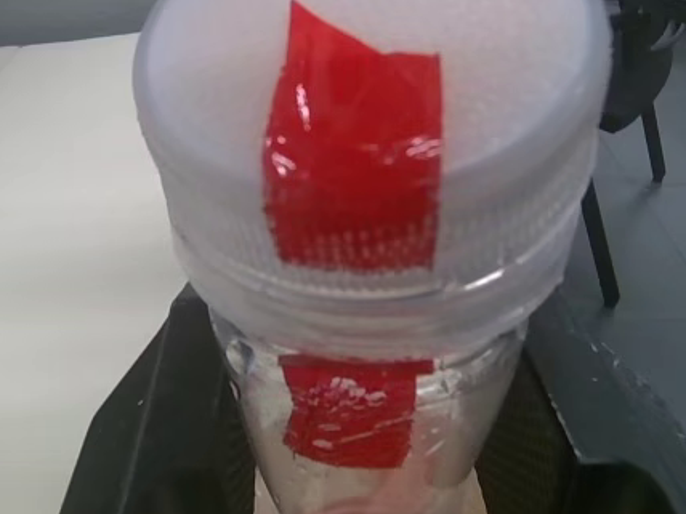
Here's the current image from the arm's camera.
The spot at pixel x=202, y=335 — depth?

approximately 6.7 cm

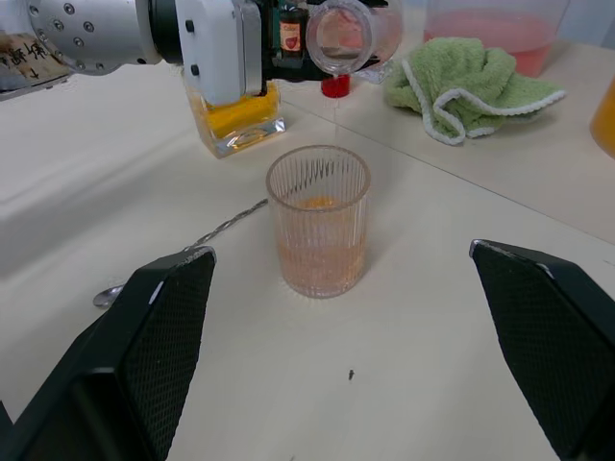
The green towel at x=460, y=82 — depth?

approximately 39.8 cm

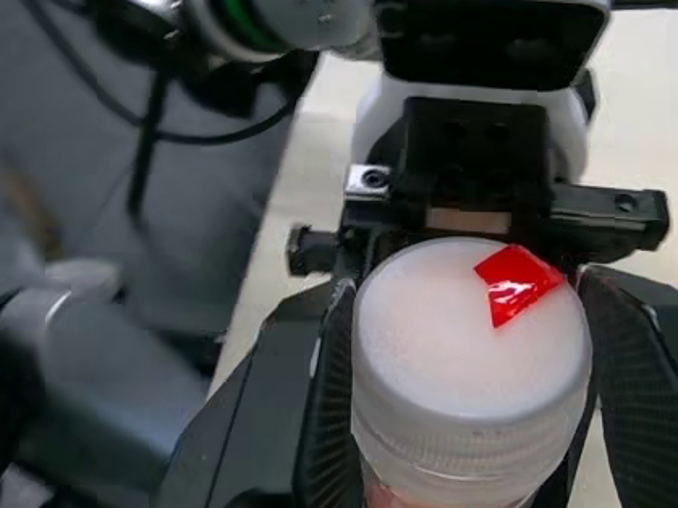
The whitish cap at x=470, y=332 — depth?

approximately 9.7 cm

